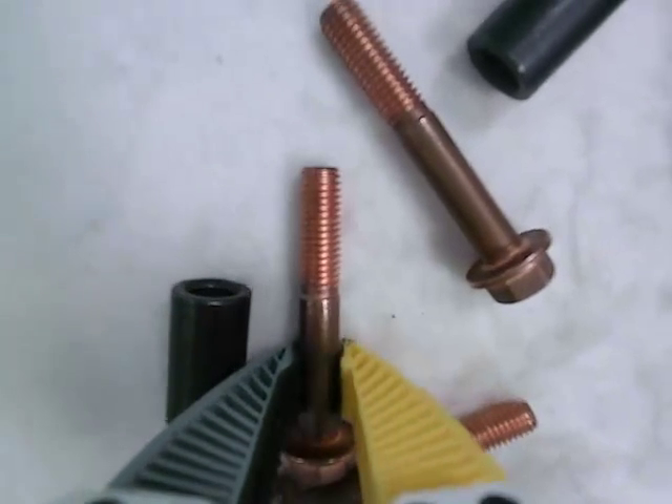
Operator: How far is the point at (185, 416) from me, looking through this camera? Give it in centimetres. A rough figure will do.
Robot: 9 cm, roughly.
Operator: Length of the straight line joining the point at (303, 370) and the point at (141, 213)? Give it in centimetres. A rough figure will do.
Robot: Just about 6 cm.
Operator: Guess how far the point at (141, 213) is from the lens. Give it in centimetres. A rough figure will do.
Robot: Roughly 12 cm.
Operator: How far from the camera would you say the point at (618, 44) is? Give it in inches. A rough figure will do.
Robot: The depth is 5 in.
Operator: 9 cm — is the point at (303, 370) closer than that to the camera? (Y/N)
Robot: N
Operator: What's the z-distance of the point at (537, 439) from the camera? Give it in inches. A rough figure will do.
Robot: Estimated at 5 in.
